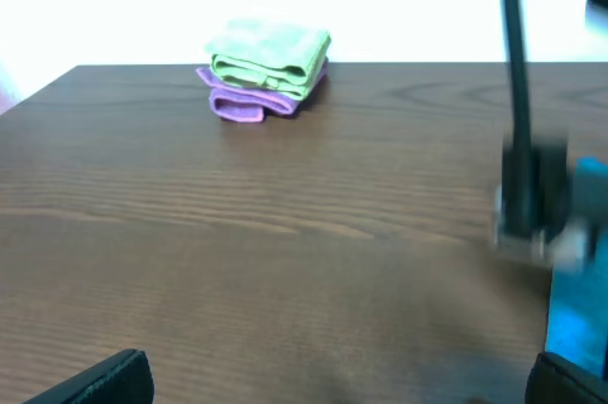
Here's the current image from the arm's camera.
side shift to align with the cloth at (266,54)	left 0.08 meters
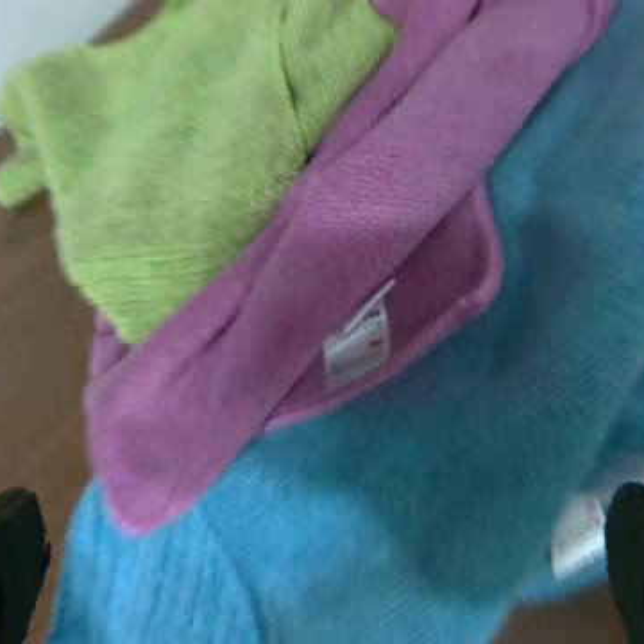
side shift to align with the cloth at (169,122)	left 0.06 meters
